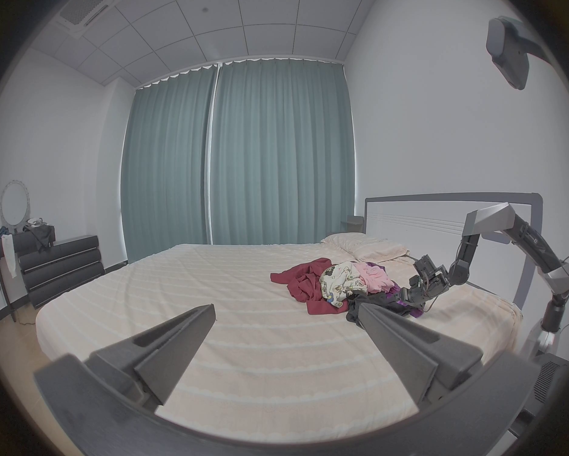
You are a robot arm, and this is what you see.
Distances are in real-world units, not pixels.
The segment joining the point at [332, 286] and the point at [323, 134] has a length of 6 feet.
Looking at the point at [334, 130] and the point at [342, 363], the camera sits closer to the point at [342, 363].
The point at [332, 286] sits 2 feet from the camera.
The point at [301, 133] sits 6 feet from the camera.
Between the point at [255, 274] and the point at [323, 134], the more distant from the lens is the point at [323, 134].
